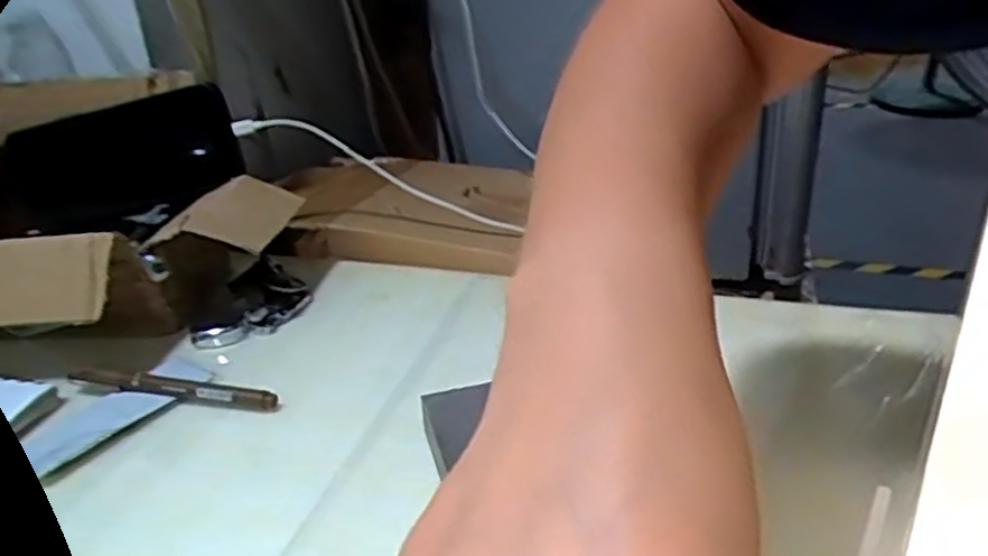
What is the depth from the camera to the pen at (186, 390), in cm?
48.5
